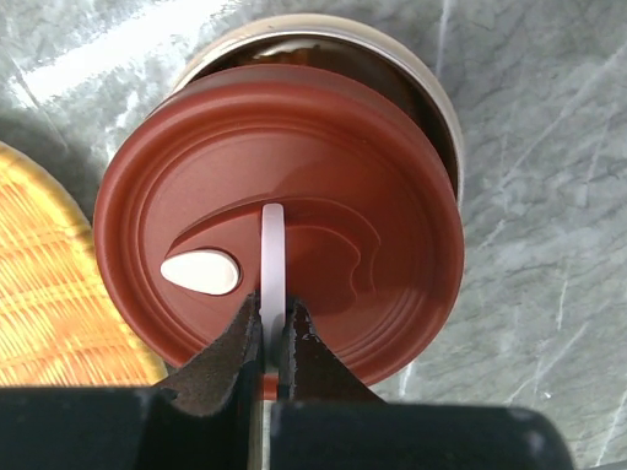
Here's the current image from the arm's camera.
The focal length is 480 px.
what's the real distance point column 365, row 342 to point column 178, row 302
Measure in centimetres.
6.3 centimetres.
How far is point column 169, row 182 located from point column 619, row 100, in centimetres?
18.9 centimetres.
between point column 619, row 100 and point column 178, row 302 which is further from camera
Point column 619, row 100.
Camera distance of point column 512, row 183, in centimetres?
22.4 centimetres.
Estimate how far from the lens point column 617, row 39 is. Measure in centimetres.
19.6 centimetres.
Along the viewing direction, how far away is point column 365, row 342, in centimetres?
16.0 centimetres.
